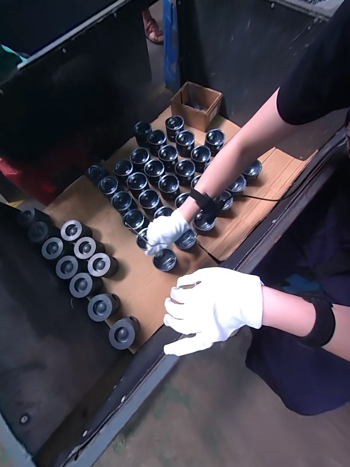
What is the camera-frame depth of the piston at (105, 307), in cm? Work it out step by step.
Edges: (87, 306), (120, 306)
Physical span across the line of sight ~ 11.8 cm
Apparent span = 120 - 87 = 33 px
Focal length ~ 170 px
Depth = focal length * physical span / apparent span = 170 * 11.8 / 33 = 60.8 cm
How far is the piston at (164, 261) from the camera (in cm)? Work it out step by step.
Edges: (155, 267), (175, 253)
Physical span across the line of sight ~ 9.2 cm
Apparent span = sqrt((175 - 155)**2 + (267 - 253)**2) = 24 px
Depth = focal length * physical span / apparent span = 170 * 9.2 / 24 = 65.2 cm
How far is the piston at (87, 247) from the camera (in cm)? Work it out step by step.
Edges: (73, 248), (104, 248)
Physical span across the line of sight ~ 12.5 cm
Apparent span = 104 - 73 = 31 px
Depth = focal length * physical span / apparent span = 170 * 12.5 / 31 = 68.5 cm
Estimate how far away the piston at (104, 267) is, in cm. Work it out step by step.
Edges: (87, 265), (118, 265)
Physical span across the line of sight ~ 11.9 cm
Apparent span = 118 - 87 = 31 px
Depth = focal length * physical span / apparent span = 170 * 11.9 / 31 = 65.3 cm
